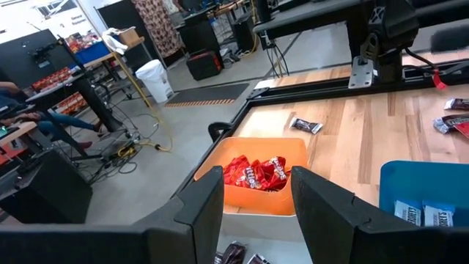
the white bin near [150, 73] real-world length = 63 cm
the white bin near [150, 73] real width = 41 cm
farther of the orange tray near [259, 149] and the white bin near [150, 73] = the white bin
